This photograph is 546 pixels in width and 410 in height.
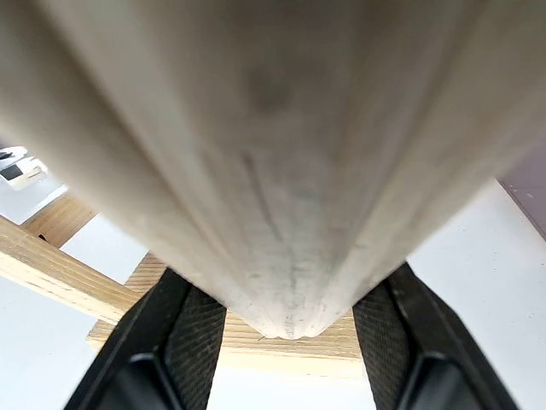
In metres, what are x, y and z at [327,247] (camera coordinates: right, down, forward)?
(0.010, 0.005, 0.054)

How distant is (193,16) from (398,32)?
0.023 meters

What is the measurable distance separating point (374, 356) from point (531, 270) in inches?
10.18

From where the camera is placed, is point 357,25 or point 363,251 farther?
point 363,251

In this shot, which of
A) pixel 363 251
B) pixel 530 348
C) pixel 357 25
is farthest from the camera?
pixel 530 348

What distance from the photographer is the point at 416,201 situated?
0.047 metres

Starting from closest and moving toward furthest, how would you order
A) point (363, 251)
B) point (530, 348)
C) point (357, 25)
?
point (357, 25)
point (363, 251)
point (530, 348)

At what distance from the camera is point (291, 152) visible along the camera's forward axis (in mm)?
38

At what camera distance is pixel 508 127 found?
0.039m

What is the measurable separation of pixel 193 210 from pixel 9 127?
28 millimetres

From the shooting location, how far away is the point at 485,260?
0.248 metres

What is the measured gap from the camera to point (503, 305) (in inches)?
8.39

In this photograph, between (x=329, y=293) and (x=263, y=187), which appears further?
(x=329, y=293)

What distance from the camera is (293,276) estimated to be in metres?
0.061

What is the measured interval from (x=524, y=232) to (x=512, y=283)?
0.074 meters

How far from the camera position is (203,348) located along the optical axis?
0.069 meters

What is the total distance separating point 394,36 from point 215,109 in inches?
0.92

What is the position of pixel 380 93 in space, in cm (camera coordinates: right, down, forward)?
(1.3, -1.7, 3.4)

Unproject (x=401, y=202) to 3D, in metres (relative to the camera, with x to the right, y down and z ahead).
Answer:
(0.022, -0.003, 0.047)

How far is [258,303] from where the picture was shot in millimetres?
73

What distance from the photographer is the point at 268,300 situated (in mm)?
70

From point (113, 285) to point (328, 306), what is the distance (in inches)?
5.37
